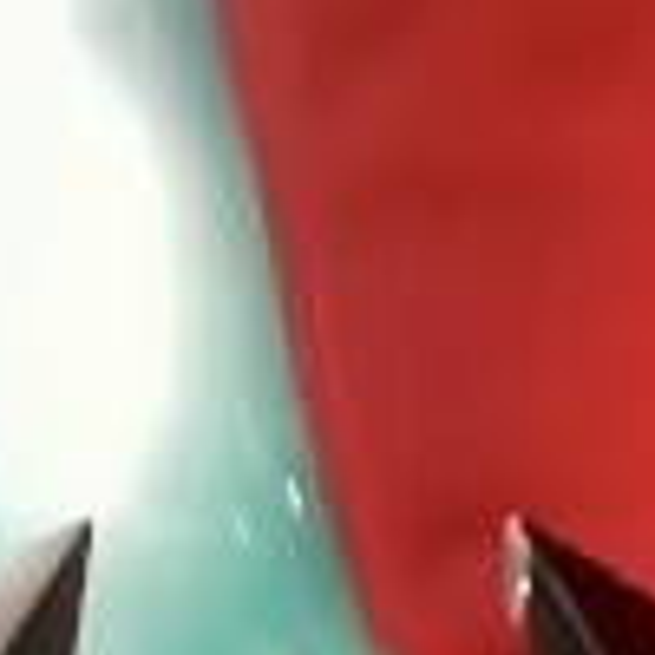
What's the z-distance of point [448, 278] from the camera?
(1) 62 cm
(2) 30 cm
2
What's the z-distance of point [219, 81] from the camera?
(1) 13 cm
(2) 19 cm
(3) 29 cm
3
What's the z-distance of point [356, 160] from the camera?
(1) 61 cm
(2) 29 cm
2
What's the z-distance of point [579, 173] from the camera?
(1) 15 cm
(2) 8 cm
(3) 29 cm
3
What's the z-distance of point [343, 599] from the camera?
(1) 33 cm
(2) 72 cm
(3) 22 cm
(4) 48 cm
1
